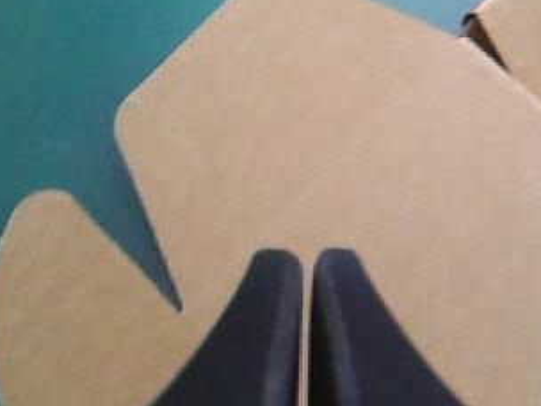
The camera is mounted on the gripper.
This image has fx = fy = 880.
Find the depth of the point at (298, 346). Looks like 9.9 cm.
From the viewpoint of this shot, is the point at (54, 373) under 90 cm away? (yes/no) yes
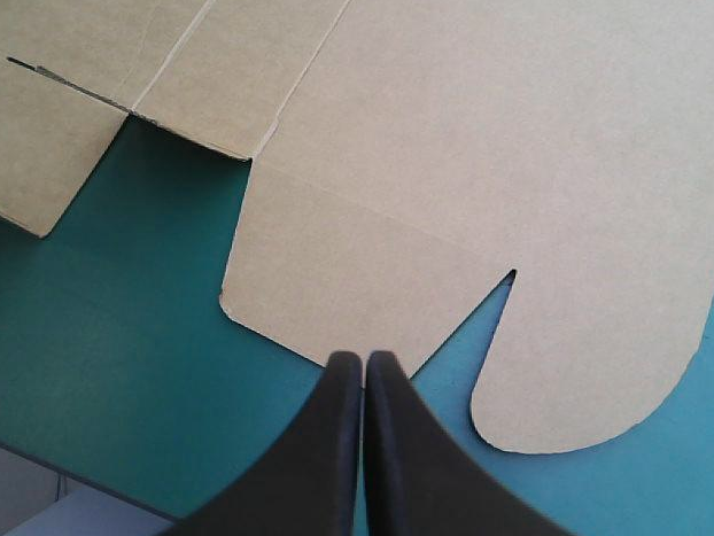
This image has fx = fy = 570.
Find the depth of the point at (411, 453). Looks like 8.1 cm.
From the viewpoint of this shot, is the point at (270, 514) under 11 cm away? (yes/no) yes
